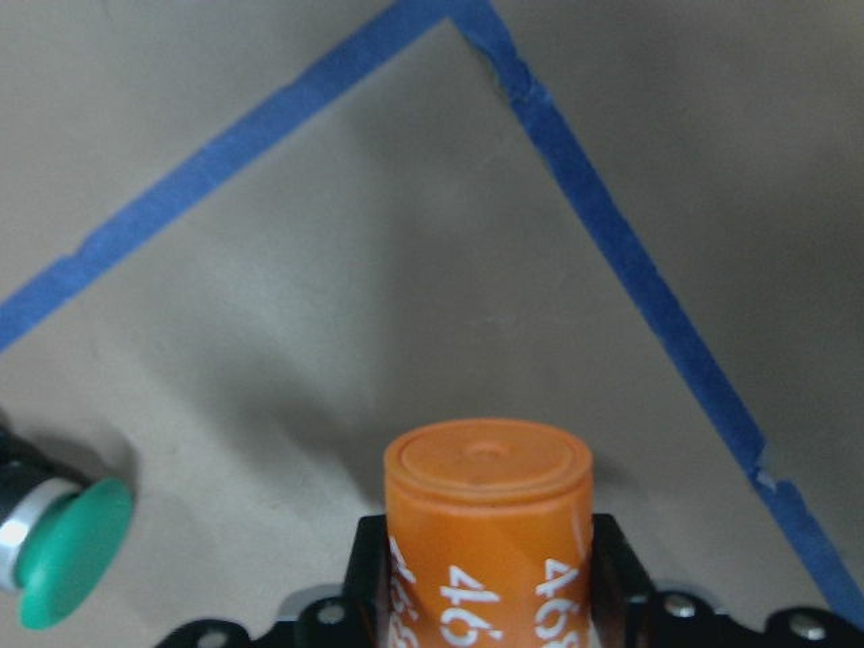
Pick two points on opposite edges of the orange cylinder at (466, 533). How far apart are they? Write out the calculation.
Real span ~ 4.4 cm
Edge pixels: (389, 533), (590, 533)
Apparent span = 590 - 389 = 201 px
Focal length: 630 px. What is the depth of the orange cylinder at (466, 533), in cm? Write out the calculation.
Depth = focal length * real span / apparent span = 630 * 4.4 / 201 = 13.8 cm
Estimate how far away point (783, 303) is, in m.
0.171
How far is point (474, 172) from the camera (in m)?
0.164
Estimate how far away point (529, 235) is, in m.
0.167
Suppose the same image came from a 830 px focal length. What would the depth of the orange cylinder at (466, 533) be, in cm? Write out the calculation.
Depth = focal length * real span / apparent span = 830 * 4.4 / 201 = 18.2 cm
